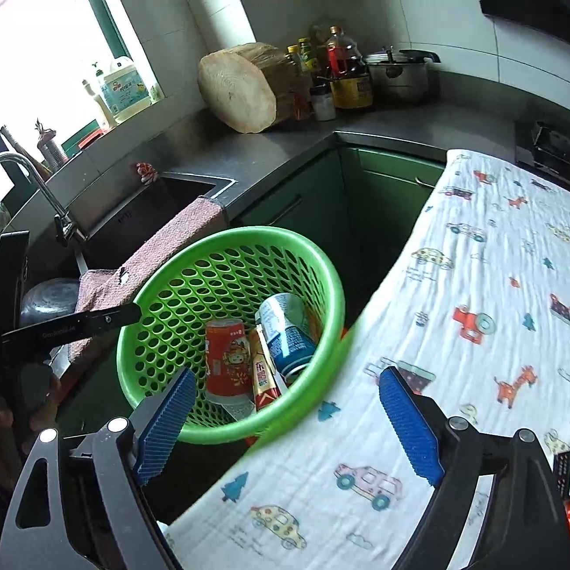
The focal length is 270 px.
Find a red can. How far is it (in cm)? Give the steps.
Location: (229, 375)
Edges: (206, 361), (250, 361)
Apparent size = 250 - 206 = 44 px
Actual size ≈ 6.3 cm
Depth = focal length · actual size / apparent size = 270 · 6.3 / 44 = 38.7 cm
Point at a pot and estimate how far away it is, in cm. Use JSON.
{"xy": [397, 82], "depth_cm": 57.3}
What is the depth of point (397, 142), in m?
0.489
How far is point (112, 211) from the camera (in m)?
0.672
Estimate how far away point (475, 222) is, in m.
0.268
